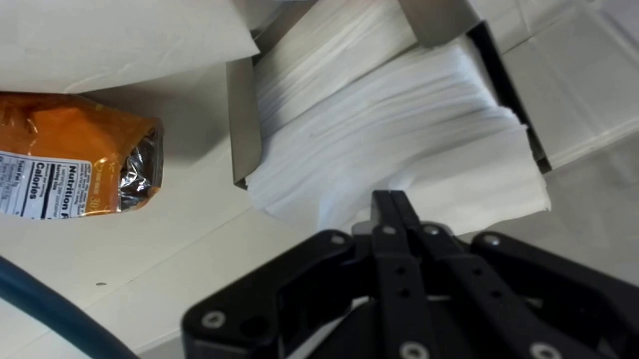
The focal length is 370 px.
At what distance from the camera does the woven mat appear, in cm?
not in this picture
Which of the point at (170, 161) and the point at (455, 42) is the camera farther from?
the point at (170, 161)
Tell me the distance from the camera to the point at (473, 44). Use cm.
15.3 centimetres
